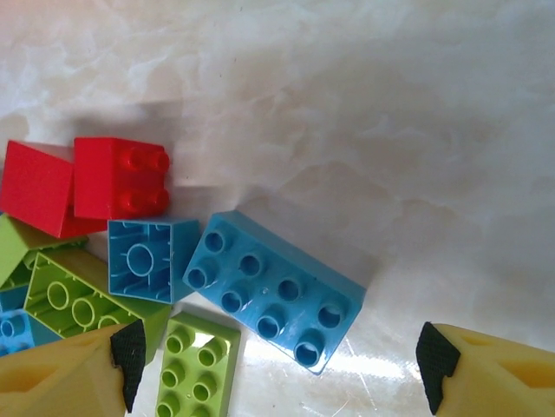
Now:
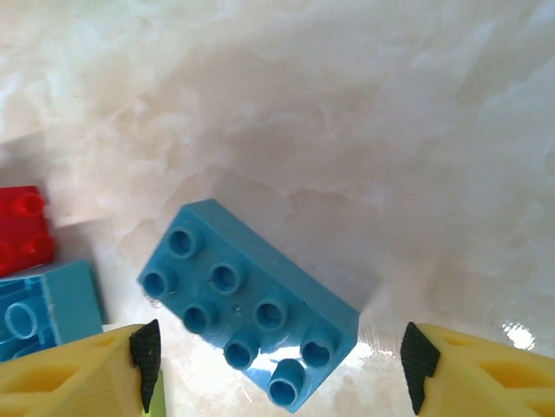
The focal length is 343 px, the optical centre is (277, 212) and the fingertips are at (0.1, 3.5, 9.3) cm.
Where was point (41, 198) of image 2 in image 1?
[169, 158]
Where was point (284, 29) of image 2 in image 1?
[433, 58]
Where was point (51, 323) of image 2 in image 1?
[170, 267]
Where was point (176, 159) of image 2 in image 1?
[303, 149]
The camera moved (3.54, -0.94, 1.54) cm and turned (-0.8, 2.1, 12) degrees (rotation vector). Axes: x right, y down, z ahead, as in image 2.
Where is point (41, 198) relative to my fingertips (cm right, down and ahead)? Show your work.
Match in image 1: (169, 158)
Lens distortion: small
Corrected for the turn = (169, 158) rotated by (0.8, -2.1, -12) degrees = (145, 178)
Disparity in x = 145 - 41 = 104 px
Pixels from centre = 145 - 277 = -132 px
Depth = (focal length * move right - pixels from centre * move ahead) / disparity = (343 * 3.54 - (-132) * 1.54) / 104 = (1214.22 - (-203.28)) / 104 = 1417.5 / 104 = 13.6 cm
Right of the camera = (x - centre x) * depth / focal length = (41 - 277) * 13.6 / 343 = -9.4 cm
Down from the camera = (y - centre y) * depth / focal length = (198 - 212) * 13.6 / 343 = -0.6 cm
From the fingertips = (right, down, depth) - fingertips = (-9.4, -0.6, 13.6) - (0.1, 3.5, 9.3) = (-9.5, -4.1, 4.3) cm
Between the fingers? no
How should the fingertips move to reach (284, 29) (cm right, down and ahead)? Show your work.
Match in image 1: (433, 58)
Lens distortion: small
Corrected for the turn = (433, 58) rotated by (0.8, -2.1, -12) degrees = (384, 27)
Disparity in x = 384 - 284 = 100 px
Pixels from centre = 384 - 277 = 107 px
Depth = (focal length * move right - pixels from centre * move ahead) / disparity = (343 * 3.54 - 107 * 1.54) / 100 = (1214.22 - 164.78) / 100 = 1049.44 / 100 = 10.5 cm
Right of the camera = (x - centre x) * depth / focal length = (284 - 277) * 10.5 / 343 = 0.2 cm
Down from the camera = (y - centre y) * depth / focal length = (29 - 212) * 10.5 / 343 = -5.6 cm
From the fingertips = (right, down, depth) - fingertips = (0.2, -5.6, 10.5) - (0.1, 3.5, 9.3) = (0.1, -9.1, 1.2) cm
Between the fingers? no
